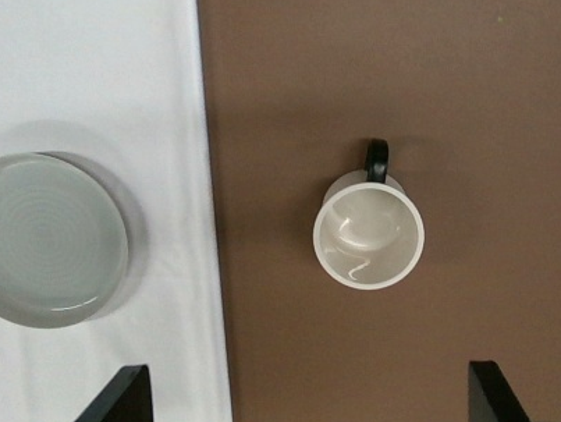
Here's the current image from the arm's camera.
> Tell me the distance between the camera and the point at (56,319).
60.9 cm
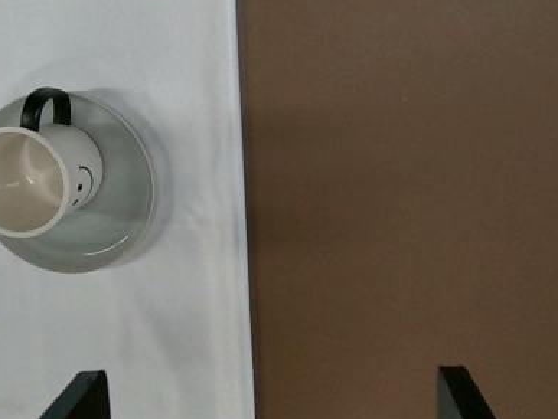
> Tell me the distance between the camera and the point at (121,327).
61.4 cm
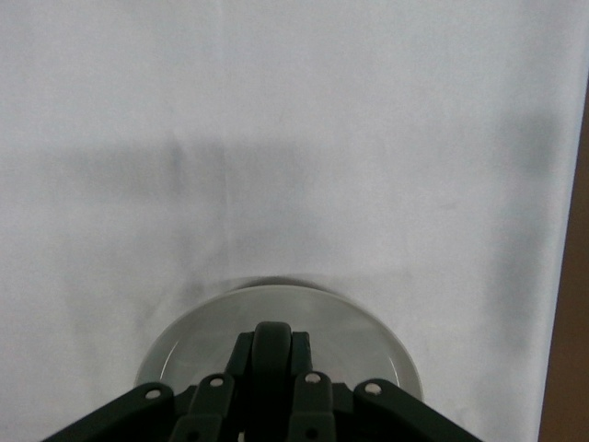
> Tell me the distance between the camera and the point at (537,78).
19.5 cm
